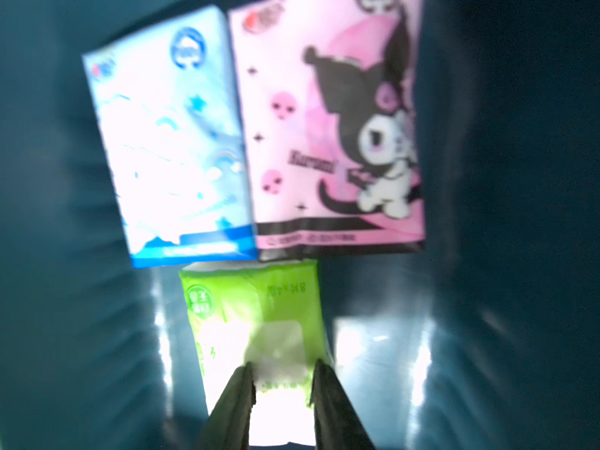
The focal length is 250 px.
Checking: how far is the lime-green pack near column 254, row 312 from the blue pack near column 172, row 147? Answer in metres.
0.059
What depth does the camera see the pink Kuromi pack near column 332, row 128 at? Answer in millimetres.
73
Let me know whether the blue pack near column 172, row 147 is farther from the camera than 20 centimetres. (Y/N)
N.
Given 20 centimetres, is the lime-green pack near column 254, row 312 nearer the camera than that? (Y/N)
Y.
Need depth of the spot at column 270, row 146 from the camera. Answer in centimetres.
7.8
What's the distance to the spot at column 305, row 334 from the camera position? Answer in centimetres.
9.0
